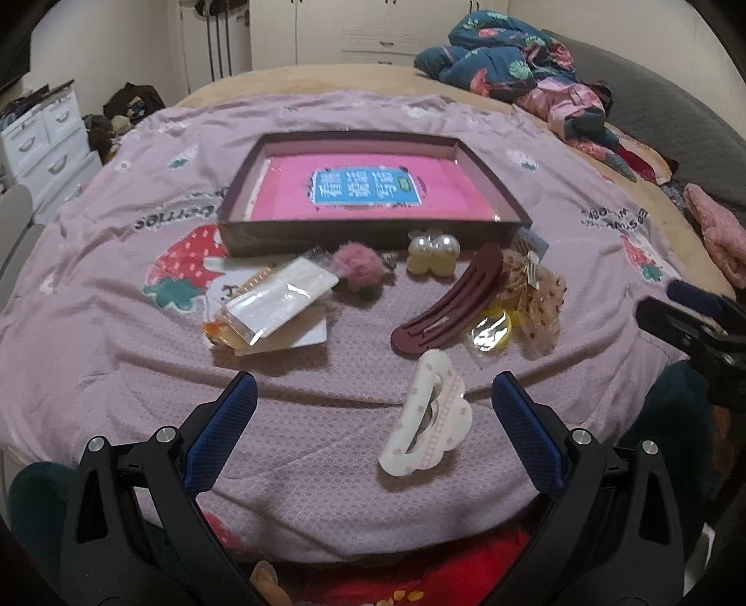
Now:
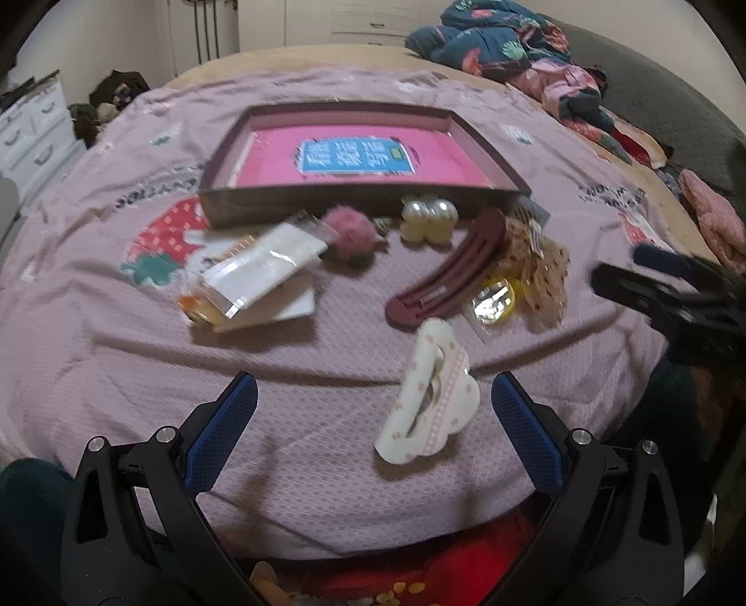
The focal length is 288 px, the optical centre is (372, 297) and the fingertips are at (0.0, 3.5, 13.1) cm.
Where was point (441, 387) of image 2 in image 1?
[439, 409]
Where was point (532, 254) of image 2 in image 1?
[528, 286]
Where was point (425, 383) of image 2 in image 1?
[424, 406]
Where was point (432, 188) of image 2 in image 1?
[437, 222]
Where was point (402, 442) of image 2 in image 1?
[402, 457]
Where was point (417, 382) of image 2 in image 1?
[416, 405]
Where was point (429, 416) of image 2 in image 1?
[427, 435]
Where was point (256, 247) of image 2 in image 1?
[274, 280]
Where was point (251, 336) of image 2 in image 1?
[269, 360]
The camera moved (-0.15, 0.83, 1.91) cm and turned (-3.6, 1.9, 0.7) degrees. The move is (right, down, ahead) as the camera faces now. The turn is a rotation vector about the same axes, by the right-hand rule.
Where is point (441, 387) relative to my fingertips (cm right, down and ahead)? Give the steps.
In image 1: (439, 409)
Lens distortion: too large to triangulate
Depth ≈ 13.5 cm
Right of the camera ≈ 3.4 cm
Down from the camera ≈ 4.5 cm
Offset = (right, down, depth) - fingertips = (3.4, 4.5, 13.5) - (0.0, 3.5, 13.1) = (3.4, 1.0, 0.4) cm
Between the fingers? maybe
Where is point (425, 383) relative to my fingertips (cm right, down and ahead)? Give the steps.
In image 1: (424, 406)
Lens distortion: too large to triangulate
Depth ≈ 13.3 cm
Right of the camera ≈ 2.5 cm
Down from the camera ≈ 4.2 cm
Offset = (right, down, depth) - fingertips = (2.5, 4.2, 13.3) - (0.0, 3.5, 13.1) = (2.5, 0.7, 0.2) cm
Between the fingers? maybe
